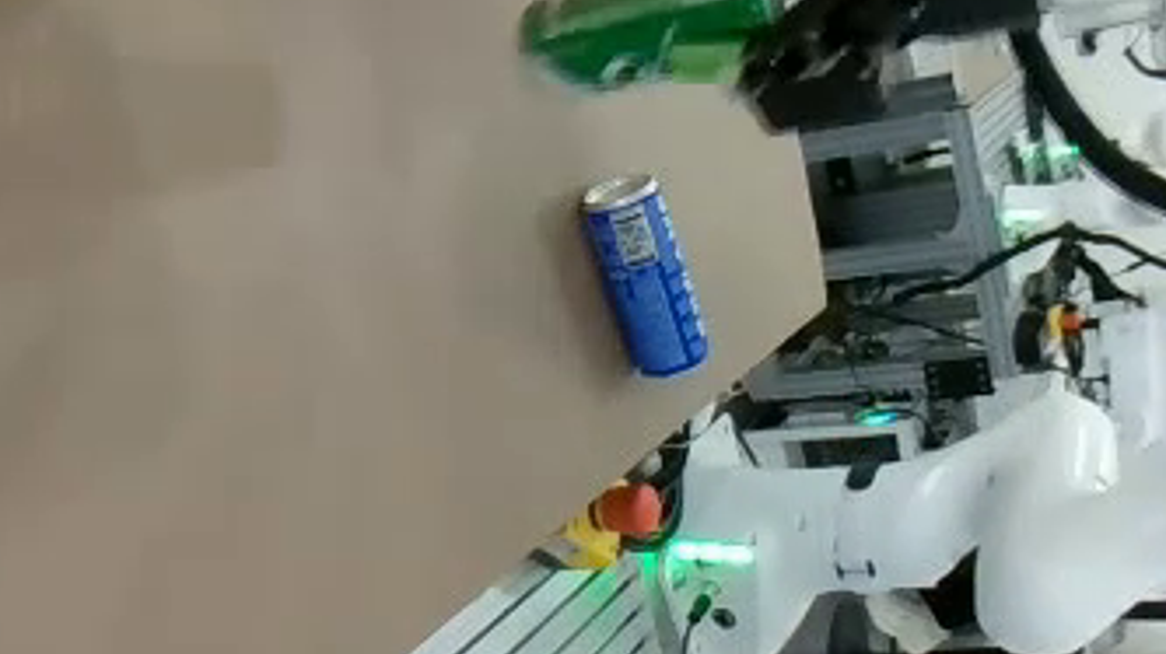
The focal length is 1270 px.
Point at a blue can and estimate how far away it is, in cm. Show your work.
Pixel: (625, 215)
Edges: (613, 179), (677, 371)
Span in pixels = √((677 - 613)² + (371 - 179)²) = 202 px
Physical span ≈ 13.7 cm
Depth = focal length · physical span / span in pixels = 1270 · 13.7 / 202 = 86.1 cm
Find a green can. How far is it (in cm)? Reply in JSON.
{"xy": [681, 22], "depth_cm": 55.8}
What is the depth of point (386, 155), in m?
0.66
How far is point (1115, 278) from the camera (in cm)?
315.8
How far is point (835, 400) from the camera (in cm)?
309.9
